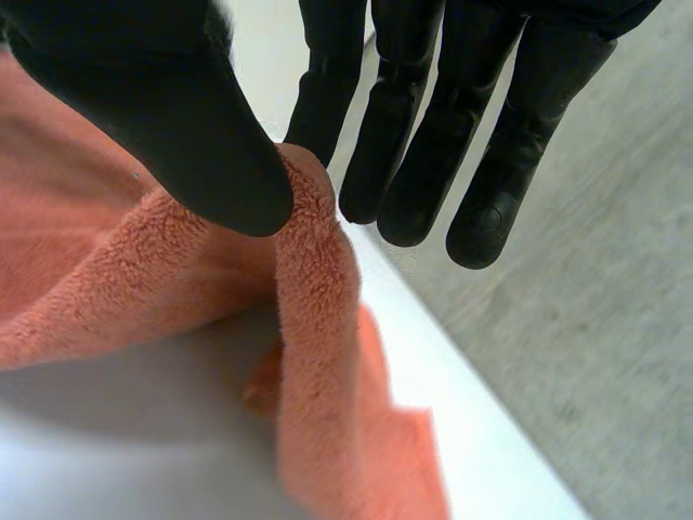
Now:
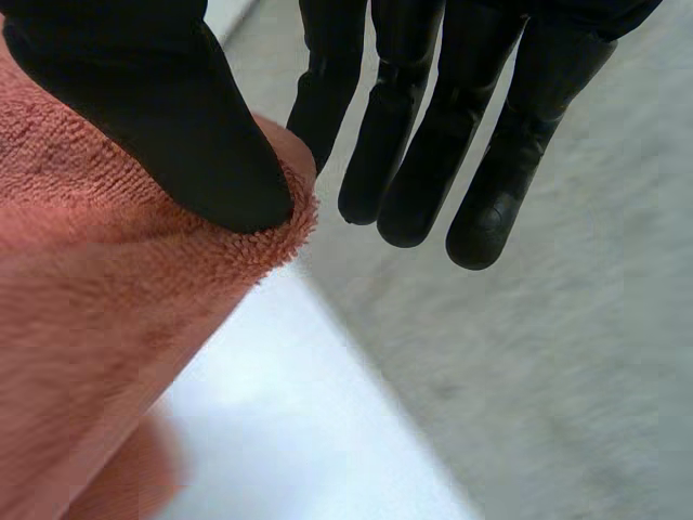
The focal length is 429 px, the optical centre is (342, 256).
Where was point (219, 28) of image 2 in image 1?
hidden
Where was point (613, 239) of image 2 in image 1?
out of view
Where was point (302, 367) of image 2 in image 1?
[434, 384]
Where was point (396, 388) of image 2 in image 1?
[515, 409]
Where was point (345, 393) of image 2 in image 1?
[472, 410]
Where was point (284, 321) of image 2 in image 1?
[412, 340]
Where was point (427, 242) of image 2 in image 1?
[544, 267]
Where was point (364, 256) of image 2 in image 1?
[478, 280]
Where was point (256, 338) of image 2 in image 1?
[394, 355]
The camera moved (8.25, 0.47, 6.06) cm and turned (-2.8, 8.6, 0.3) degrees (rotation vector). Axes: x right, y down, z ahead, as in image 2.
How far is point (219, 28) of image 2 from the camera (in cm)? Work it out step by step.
In image 1: hidden, so can't triangulate
Depth by eye ≈ 83.5 cm
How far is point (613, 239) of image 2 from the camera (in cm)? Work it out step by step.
In image 1: out of view, so can't triangulate
Depth by eye ≈ 51.3 cm
